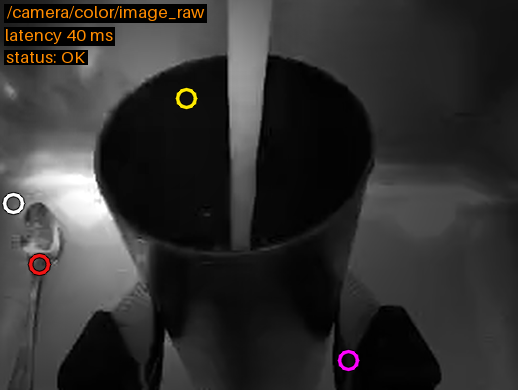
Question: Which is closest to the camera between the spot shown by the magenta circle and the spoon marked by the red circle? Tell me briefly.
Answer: The spot shown by the magenta circle, it seems.

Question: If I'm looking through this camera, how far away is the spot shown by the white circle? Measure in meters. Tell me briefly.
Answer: About 0.420m from the camera.

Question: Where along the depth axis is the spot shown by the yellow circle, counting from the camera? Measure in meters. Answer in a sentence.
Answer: I'd estimate 0.148m.

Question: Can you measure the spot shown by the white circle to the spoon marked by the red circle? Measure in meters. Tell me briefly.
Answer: approx 0.064m

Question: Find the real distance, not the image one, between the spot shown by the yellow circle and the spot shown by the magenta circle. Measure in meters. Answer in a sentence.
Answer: The distance is about 0.098m.

